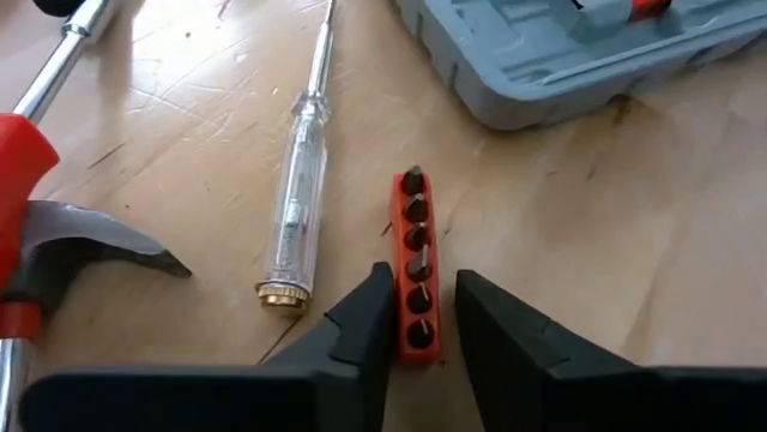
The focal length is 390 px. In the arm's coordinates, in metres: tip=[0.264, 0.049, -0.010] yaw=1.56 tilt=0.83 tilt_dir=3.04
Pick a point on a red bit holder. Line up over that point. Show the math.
Red bit holder: pixel (417, 267)
Going straight down, the gripper lands at: (422, 287)
Offset right in the picture ≈ -0.003 m
Offset up in the picture ≈ 0.002 m
Picture right, in the arm's axes = (cos(yaw), sin(yaw)) = (cos(1.56), sin(1.56)) = (0.011, 1.000)
Picture up, in the arm's axes = (-sin(yaw), cos(yaw)) = (-1.000, 0.011)
Move = offset right · picture right + offset up · picture up = -0.003 · (0.011, 1.000) + 0.002 · (-1.000, 0.011) = (-0.002, -0.003) m
New position = tip + move = (0.264, 0.049) + (-0.002, -0.003) = (0.262, 0.046) m
Distance to move = √((-0.002)² + (-0.003)²) = 0.004 m
Lined up to begin with (within 0.02 m)? 0.004 < 0.02, so yes
